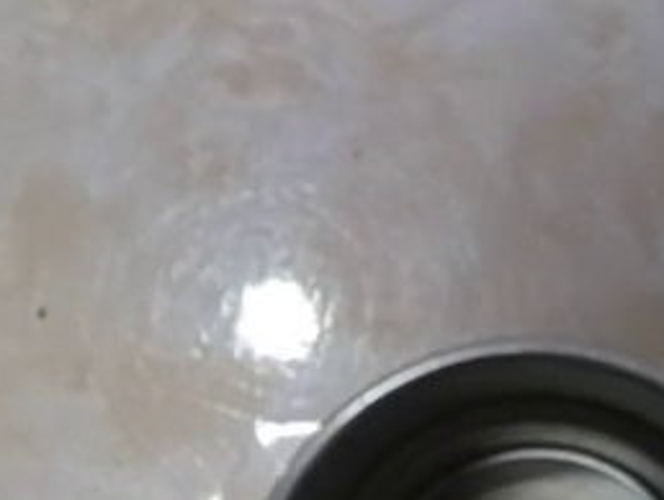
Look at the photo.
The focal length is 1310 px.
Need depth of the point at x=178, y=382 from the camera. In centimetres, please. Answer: 26 cm
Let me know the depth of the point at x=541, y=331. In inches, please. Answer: 10 in
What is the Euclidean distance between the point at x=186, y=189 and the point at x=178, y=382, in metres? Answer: 0.04 m
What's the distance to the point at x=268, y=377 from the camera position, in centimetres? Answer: 26 cm
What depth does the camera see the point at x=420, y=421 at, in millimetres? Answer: 199 mm
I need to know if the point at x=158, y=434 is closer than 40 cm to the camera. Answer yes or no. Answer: yes
